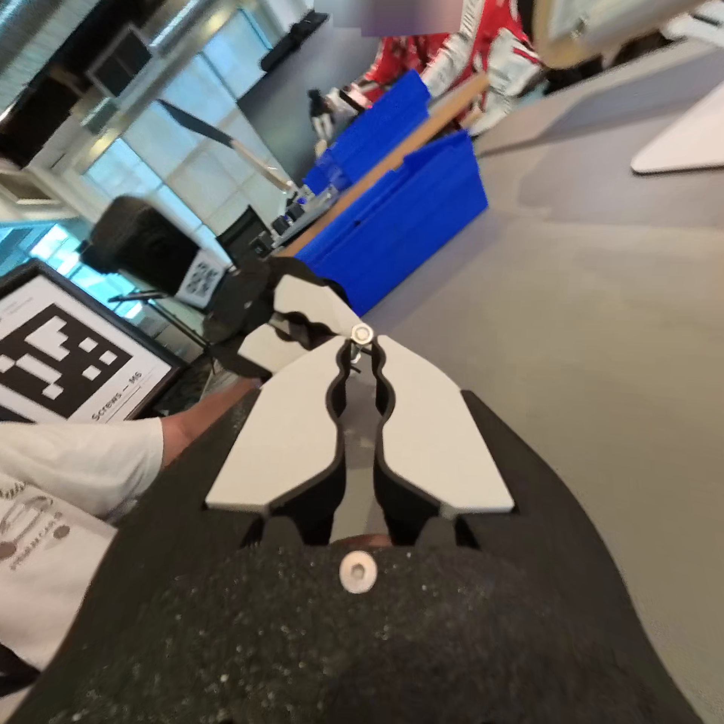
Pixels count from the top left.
Q: From the viewpoint of this shot, is the nut seen at (x=362, y=333) under 90 mm away? (yes/no)
A: no
Q: In terms of depth, which comes first from the camera: pixel (x=574, y=488) or pixel (x=693, y=293)?
A: pixel (x=574, y=488)
Q: Determine whether pixel (x=339, y=294) is positioned farther from the camera than pixel (x=681, y=371). (yes/no)
A: yes
Q: Estimate the camera's range to pixel (x=487, y=320).
A: about 278 mm
Q: What's the distance from my viewpoint to pixel (x=140, y=65)?
A: about 3118 mm
